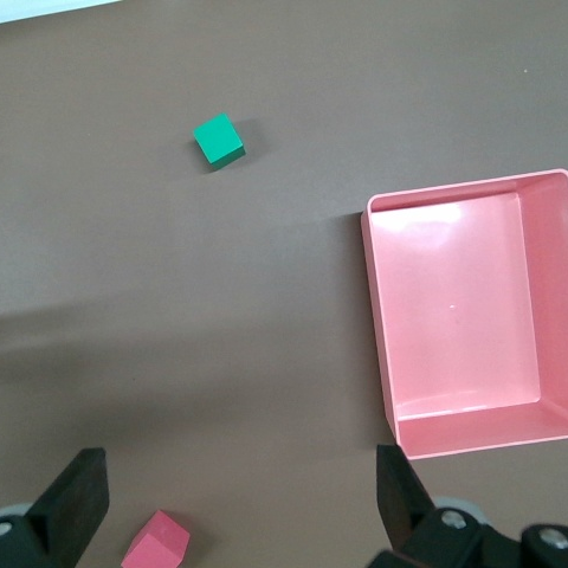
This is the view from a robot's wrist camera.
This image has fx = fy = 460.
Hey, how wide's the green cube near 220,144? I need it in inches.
2.0 in
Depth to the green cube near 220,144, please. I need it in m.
0.582 m
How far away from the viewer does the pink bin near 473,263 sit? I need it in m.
0.632 m
